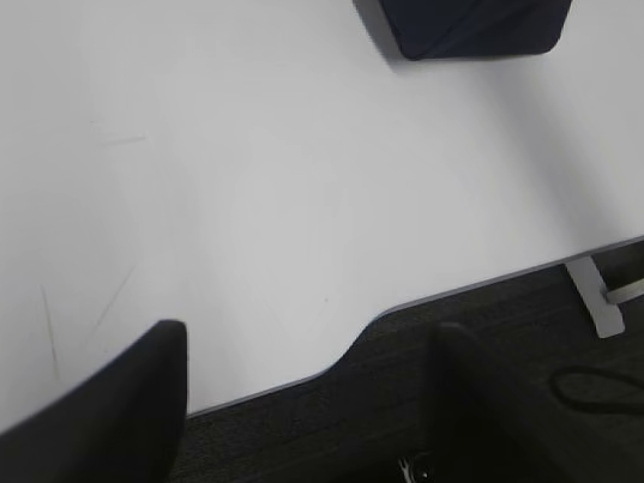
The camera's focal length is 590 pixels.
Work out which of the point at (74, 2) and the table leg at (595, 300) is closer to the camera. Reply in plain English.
The point at (74, 2) is closer to the camera.

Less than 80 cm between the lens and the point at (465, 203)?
Yes

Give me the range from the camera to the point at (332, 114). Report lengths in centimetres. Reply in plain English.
The point at (332, 114) sits about 41.4 cm away.

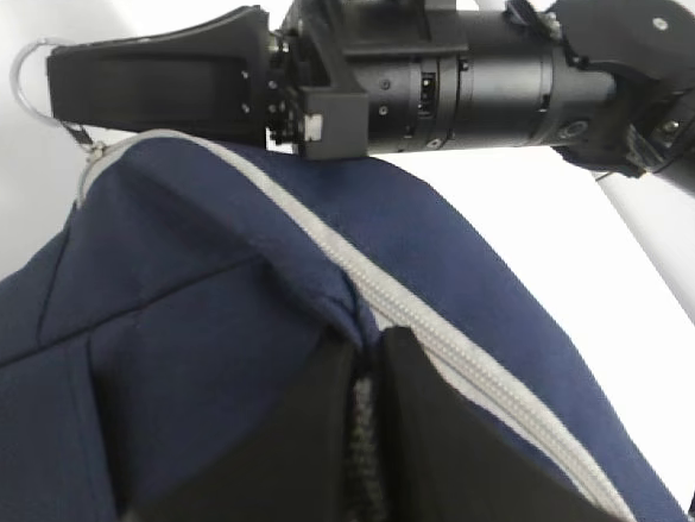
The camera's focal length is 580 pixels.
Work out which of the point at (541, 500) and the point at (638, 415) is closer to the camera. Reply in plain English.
The point at (541, 500) is closer to the camera.

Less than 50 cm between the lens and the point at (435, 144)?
Yes

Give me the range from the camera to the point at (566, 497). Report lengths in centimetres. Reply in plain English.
The point at (566, 497) sits about 6.3 cm away.

